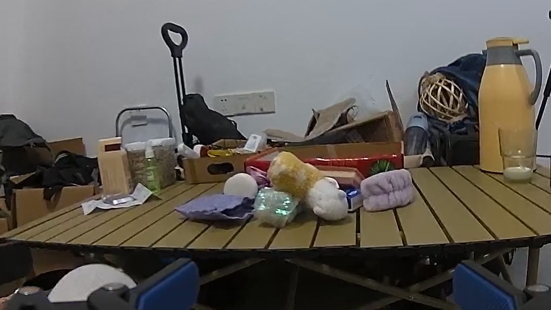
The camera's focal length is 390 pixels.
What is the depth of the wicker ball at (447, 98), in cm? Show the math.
Physical span ≈ 16.9 cm
Endpoints: (419, 98), (466, 98)
Span in the image = 466 − 419 = 47 px
Depth = focal length × physical span / span in the image = 390 × 16.9 / 47 = 140.2 cm
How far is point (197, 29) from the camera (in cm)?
150.1
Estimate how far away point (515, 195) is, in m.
0.63
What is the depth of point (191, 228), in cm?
58.5
